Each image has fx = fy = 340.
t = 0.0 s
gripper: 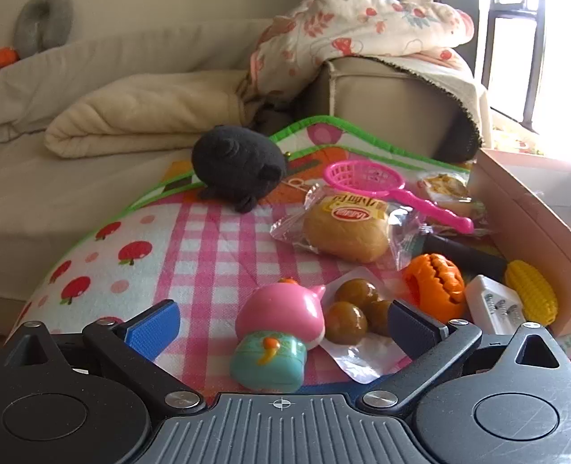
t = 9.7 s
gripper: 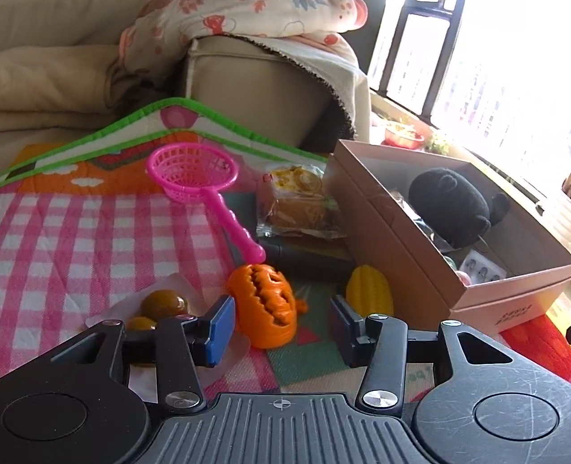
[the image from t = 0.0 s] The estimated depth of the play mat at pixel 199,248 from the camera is 0.267 m.
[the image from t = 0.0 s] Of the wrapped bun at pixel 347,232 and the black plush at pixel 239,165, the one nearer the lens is the wrapped bun.
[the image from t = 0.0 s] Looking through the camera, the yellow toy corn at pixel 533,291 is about 0.190 m away.
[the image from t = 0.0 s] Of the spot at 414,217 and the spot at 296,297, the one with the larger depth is the spot at 414,217.
